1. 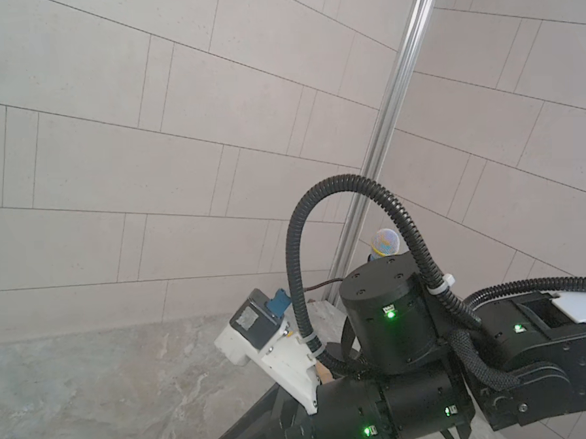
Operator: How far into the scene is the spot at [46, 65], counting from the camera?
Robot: The spot at [46, 65] sits about 0.608m away.
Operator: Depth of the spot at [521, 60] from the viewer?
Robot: 0.822m, roughly.
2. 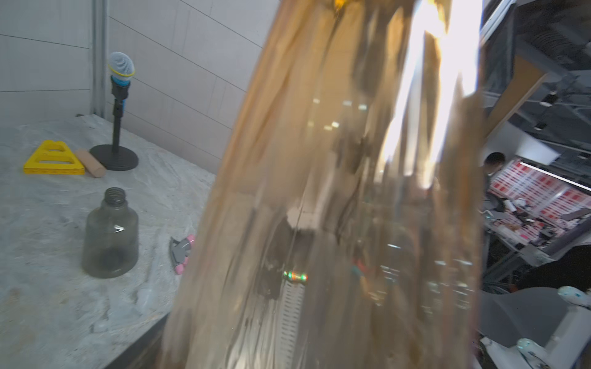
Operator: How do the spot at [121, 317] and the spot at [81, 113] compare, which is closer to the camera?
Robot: Looks like the spot at [121, 317].
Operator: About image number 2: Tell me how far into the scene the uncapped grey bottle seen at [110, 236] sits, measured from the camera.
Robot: That's 0.354m.
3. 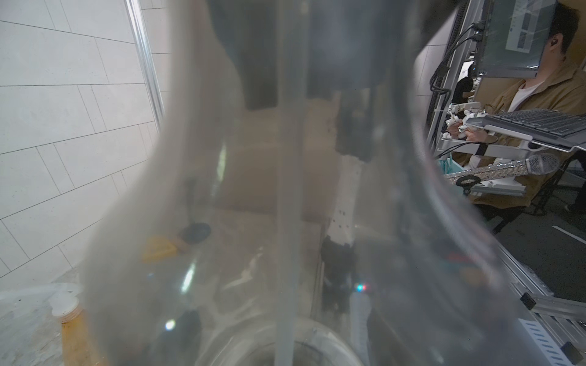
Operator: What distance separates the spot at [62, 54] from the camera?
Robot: Estimated at 0.543m.
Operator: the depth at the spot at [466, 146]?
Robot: 0.608m.
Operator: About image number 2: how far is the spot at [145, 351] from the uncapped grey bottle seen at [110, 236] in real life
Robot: About 0.390m.
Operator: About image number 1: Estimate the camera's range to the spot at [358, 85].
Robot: Roughly 0.941m from the viewpoint.
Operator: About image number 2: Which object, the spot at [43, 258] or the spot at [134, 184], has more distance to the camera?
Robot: The spot at [134, 184] is further away.
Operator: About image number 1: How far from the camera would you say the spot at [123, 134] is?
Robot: Roughly 0.695m from the viewpoint.
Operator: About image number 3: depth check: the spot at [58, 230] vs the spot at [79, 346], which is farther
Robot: The spot at [58, 230] is deeper.
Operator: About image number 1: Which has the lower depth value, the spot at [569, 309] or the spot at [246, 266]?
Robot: It's the spot at [569, 309].
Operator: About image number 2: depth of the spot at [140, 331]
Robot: It's 0.329m away.
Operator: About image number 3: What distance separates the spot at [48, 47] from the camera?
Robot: 0.516m from the camera.
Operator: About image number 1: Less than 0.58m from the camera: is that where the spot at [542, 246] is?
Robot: nope
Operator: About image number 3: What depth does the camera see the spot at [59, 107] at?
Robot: Around 0.547m.
